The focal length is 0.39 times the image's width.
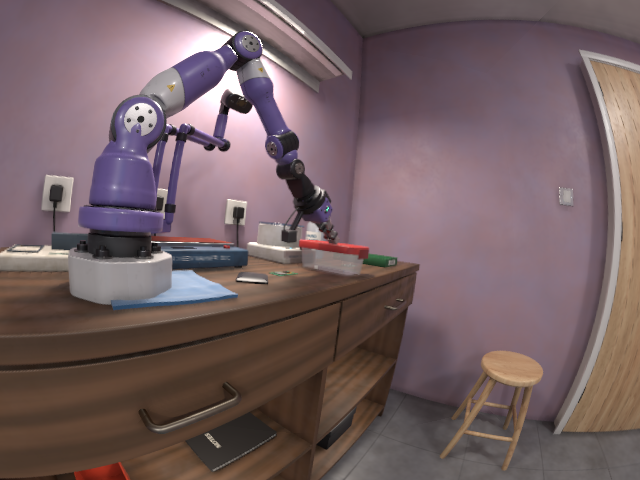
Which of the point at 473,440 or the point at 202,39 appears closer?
the point at 202,39

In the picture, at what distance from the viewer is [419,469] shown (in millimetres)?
621

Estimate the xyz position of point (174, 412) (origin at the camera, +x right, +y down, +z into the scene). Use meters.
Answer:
(-0.159, 0.188, 0.189)

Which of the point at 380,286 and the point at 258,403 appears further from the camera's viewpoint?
the point at 380,286

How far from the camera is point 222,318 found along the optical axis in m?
0.24

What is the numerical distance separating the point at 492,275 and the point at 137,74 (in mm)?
1590

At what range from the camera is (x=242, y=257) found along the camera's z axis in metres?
0.50

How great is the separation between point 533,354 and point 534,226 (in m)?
0.64

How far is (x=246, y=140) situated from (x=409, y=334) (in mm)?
1230

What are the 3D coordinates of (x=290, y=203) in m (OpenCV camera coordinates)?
(-0.125, -0.155, 1.034)

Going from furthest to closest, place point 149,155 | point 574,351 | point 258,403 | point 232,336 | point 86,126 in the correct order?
point 574,351
point 149,155
point 86,126
point 258,403
point 232,336

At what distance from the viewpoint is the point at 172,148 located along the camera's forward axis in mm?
592

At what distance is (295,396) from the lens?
0.51 meters

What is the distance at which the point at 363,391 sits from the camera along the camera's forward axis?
73.7 cm

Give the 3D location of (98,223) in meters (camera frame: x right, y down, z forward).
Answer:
(-0.233, -0.017, 0.185)

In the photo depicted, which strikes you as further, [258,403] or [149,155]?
[149,155]

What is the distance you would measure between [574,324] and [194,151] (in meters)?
1.77

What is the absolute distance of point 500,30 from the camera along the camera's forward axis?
2.737 feet

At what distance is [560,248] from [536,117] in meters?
0.68

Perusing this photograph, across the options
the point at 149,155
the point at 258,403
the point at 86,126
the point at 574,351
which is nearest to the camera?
the point at 258,403

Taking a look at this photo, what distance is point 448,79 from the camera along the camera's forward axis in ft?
3.58

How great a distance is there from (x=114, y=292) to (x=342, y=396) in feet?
2.47

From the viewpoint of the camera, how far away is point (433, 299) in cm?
116.4
